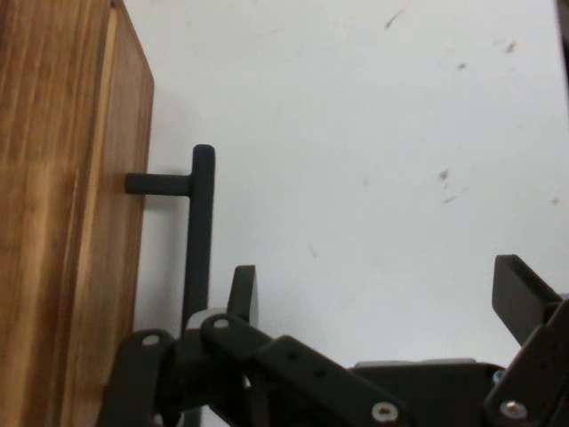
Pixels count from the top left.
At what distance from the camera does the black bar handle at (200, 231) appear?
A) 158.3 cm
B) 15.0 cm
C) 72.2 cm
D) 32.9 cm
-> D) 32.9 cm
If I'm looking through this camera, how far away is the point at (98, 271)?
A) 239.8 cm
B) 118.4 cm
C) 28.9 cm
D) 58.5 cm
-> C) 28.9 cm
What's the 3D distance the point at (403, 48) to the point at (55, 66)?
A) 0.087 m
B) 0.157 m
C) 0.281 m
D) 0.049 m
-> C) 0.281 m
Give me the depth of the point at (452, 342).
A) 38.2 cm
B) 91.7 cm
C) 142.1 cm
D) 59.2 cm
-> A) 38.2 cm
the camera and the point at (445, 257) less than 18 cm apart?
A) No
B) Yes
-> A) No
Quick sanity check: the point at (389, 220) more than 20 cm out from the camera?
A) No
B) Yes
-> B) Yes
